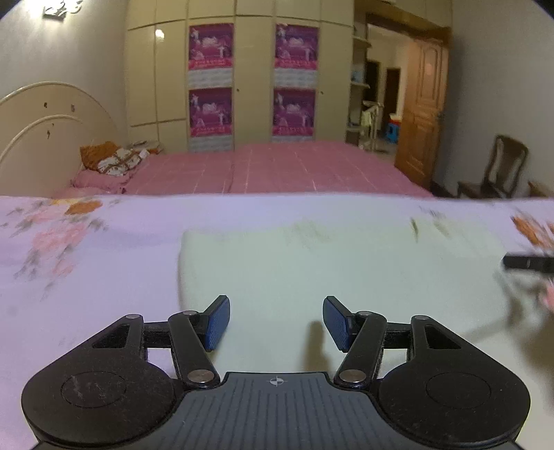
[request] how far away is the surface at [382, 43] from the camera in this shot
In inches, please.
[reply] 151.8 in.
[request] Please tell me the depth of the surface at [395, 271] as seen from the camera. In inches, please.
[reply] 8.9 in.
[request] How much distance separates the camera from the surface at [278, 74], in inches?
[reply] 75.6 in.
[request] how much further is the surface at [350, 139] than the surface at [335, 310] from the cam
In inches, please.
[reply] 99.1 in.
